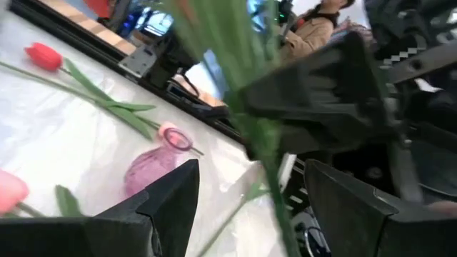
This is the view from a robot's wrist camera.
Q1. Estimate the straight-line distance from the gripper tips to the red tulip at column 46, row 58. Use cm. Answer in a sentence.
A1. The red tulip at column 46, row 58 is located 41.9 centimetres from the end effector's fingertips.

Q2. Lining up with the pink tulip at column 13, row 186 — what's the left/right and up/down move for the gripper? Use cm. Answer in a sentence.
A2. The alignment correction needed for the pink tulip at column 13, row 186 in the gripper's own frame is 20.7 centimetres left and 6.3 centimetres down.

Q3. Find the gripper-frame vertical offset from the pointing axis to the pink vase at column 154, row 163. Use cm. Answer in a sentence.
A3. For the arm to point straight at the pink vase at column 154, row 163, its up/down shift in the gripper frame is 7.9 centimetres down.

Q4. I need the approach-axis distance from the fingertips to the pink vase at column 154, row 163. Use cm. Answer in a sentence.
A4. Along the tool axis, the pink vase at column 154, row 163 sits beyond the tool tip by 15.5 centimetres.

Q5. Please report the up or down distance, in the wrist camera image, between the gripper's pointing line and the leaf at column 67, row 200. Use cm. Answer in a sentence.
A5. To line the gripper up with the leaf at column 67, row 200 in its own frame, it must move 10.1 centimetres down.

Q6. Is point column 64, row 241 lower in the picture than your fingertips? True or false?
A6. True.

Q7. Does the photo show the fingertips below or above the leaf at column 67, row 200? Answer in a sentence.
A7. The fingertips appear above the leaf at column 67, row 200 in the photo.

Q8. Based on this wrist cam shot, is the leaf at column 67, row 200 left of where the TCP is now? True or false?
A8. true

